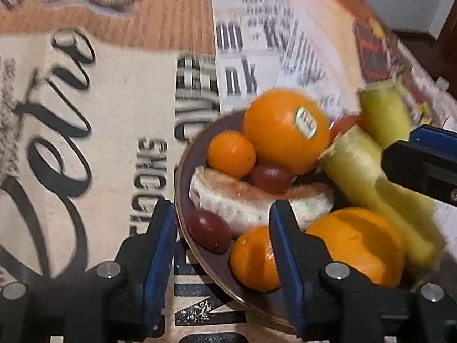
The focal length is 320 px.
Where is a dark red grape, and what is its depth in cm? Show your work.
Position in the image: (207, 228)
Edges: (197, 243), (221, 218)
Apparent size = √((221 - 197)² + (243 - 218)²) = 35 px
True size ≈ 2.0 cm
Distance from the camera = focal length × true size / apparent size = 320 × 2.0 / 35 = 18.3 cm
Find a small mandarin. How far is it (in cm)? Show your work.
Position in the image: (231, 151)
Edges: (209, 144), (255, 162)
Apparent size = √((255 - 209)² + (162 - 144)²) = 49 px
True size ≈ 3.4 cm
Distance from the camera = focal length × true size / apparent size = 320 × 3.4 / 49 = 22.2 cm
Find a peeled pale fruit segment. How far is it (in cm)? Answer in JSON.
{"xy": [255, 201], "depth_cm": 19.6}
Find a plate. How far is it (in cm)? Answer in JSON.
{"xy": [188, 159], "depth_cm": 22.0}
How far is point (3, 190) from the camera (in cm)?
18.2
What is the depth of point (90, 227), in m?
0.189
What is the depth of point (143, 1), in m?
0.388
